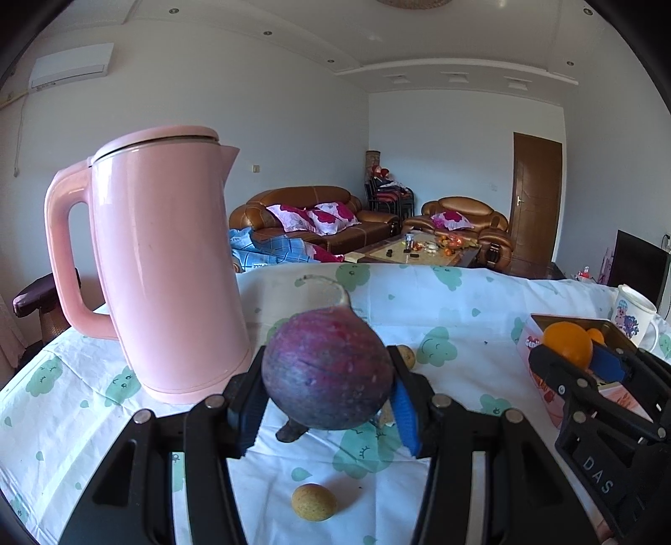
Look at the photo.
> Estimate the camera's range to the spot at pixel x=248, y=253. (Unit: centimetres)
about 112.5 centimetres
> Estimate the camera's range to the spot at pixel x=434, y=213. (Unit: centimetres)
about 356.7 centimetres
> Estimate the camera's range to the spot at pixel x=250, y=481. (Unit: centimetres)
about 13.4 centimetres
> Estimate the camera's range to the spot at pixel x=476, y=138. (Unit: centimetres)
about 316.0 centimetres
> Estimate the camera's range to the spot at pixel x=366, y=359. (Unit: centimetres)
about 8.2 centimetres
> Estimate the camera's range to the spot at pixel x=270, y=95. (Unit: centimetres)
about 240.7 centimetres
